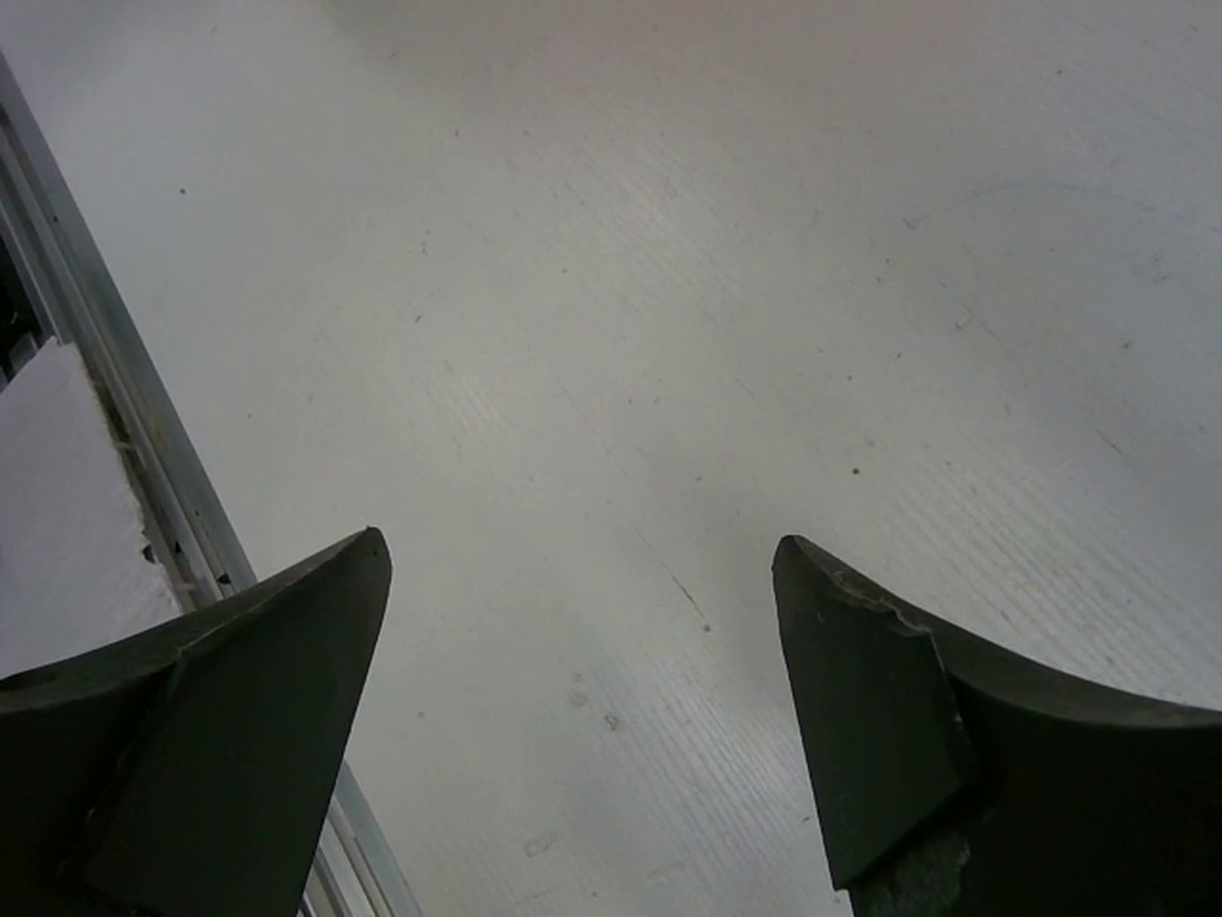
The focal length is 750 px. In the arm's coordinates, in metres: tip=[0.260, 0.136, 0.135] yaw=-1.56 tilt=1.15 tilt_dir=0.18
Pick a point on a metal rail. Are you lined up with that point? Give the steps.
Metal rail: at (134, 459)
Going straight down, the gripper lands at: (717, 594)
Offset right in the picture ≈ -0.317 m
Offset up in the picture ≈ 0.078 m
Picture right, in the arm's axes = (cos(yaw), sin(yaw)) = (cos(-1.56), sin(-1.56)) = (0.011, -1.000)
Picture up, in the arm's axes = (-sin(yaw), cos(yaw)) = (1.000, 0.011)
Move = offset right * picture right + offset up * picture up = -0.317 * (0.011, -1.000) + 0.078 * (1.000, 0.011) = (0.075, 0.318) m
Goal = tip + move = (0.260, 0.136) + (0.075, 0.318) = (0.335, 0.454) m
Length of the move = sqrt(0.075^2 + 0.318^2) = 0.327 m
Lined up (within 0.02 m)? 0.327 >= 0.02, so no
